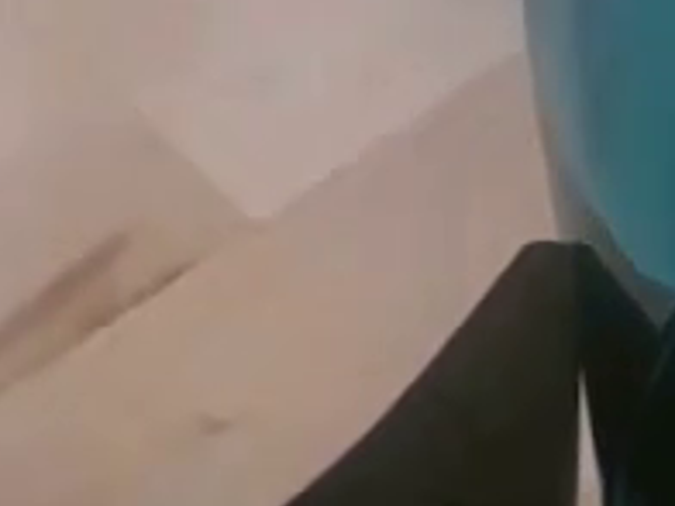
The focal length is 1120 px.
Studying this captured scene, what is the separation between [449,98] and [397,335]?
6.9cm

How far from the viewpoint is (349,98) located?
0.773 ft

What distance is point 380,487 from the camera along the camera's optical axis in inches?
2.54

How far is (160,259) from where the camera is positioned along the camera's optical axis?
0.26 m

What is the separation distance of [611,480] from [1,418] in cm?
21.3

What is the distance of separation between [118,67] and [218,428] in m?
0.11

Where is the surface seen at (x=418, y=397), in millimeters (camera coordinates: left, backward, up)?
(-6, -76, -9)

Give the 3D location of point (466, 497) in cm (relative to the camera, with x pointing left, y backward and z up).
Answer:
(-0.7, -6.3, -1.3)

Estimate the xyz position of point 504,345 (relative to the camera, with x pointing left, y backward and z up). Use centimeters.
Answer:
(-1.3, -8.4, -0.7)

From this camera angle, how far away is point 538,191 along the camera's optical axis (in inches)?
10.11

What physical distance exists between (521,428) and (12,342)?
0.21 meters

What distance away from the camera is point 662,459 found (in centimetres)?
8.1

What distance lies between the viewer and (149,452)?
0.29 meters

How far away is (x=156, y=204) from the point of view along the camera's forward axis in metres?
0.25

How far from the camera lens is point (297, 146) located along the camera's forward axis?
24.2 cm

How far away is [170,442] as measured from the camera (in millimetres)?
293
